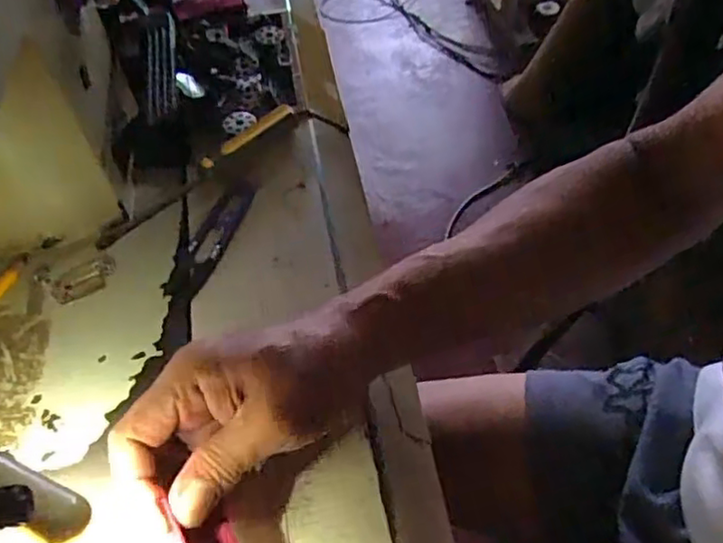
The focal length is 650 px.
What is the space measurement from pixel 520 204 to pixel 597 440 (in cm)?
24.8

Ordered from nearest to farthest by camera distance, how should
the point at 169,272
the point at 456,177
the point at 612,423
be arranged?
the point at 169,272 < the point at 612,423 < the point at 456,177

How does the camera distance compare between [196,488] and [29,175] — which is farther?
[29,175]

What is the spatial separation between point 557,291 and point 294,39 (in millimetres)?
321

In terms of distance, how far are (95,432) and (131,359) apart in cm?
4.6

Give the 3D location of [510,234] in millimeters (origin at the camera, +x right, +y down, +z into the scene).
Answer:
(82, -20, 356)

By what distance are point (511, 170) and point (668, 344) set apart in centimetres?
85.5

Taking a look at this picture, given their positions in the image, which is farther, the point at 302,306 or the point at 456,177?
the point at 456,177

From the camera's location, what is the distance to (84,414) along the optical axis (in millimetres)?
354

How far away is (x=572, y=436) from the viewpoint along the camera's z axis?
524 mm

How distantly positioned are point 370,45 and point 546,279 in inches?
64.83

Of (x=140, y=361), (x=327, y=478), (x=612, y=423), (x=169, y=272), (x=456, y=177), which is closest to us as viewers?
(x=327, y=478)

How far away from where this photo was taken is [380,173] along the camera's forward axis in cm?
159.7

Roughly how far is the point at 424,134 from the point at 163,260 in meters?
1.356

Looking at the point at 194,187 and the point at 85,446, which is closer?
the point at 85,446

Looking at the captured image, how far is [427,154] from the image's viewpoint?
1660mm

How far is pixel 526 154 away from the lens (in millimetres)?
1553

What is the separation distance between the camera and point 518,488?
0.543 m

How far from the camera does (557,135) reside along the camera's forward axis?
5.061 feet

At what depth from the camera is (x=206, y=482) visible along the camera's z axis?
10.80 inches

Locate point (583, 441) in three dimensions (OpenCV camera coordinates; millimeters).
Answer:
(179, 137, 523)

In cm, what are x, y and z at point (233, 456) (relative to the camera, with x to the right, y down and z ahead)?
(-5.5, 7.9, 27.8)

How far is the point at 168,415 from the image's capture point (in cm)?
27.6
